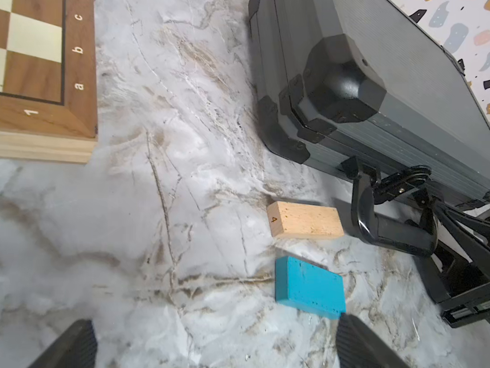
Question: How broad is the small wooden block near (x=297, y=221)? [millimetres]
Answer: 27

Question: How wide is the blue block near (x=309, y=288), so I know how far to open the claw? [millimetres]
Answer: 32

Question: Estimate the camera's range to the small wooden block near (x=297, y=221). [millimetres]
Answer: 244

